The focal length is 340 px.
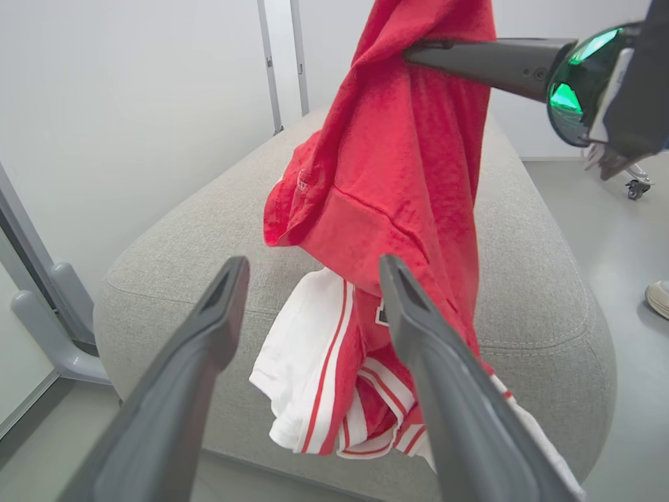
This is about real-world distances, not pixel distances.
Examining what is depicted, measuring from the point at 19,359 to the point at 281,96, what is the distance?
1284 mm

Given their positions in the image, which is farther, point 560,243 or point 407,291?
point 560,243

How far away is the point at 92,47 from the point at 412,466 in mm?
856

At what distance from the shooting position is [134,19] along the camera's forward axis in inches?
27.74

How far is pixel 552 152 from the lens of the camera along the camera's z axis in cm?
139.5

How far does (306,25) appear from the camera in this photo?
1.300 m

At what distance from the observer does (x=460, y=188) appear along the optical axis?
0.192m

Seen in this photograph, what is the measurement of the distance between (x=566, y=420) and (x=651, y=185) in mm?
1400

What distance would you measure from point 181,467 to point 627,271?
3.496 ft

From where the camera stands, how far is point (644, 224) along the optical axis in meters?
1.001

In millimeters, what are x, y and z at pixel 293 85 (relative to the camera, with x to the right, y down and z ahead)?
(-174, -706, 1425)

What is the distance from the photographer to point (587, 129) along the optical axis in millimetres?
133

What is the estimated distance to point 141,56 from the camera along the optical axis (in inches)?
29.03

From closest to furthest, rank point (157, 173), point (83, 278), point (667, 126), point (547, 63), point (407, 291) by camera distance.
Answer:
point (407, 291)
point (667, 126)
point (547, 63)
point (83, 278)
point (157, 173)

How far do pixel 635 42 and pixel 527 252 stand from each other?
248mm

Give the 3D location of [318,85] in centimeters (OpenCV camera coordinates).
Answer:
(-6.7, -69.9, 141.4)

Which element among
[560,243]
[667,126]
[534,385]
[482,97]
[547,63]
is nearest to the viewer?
[667,126]

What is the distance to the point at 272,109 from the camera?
1416 millimetres

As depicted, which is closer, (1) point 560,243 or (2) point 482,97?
(2) point 482,97

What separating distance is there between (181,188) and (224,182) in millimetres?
436

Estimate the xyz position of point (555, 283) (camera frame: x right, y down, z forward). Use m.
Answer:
(0.195, 0.029, 0.305)

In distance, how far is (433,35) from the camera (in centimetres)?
17.6
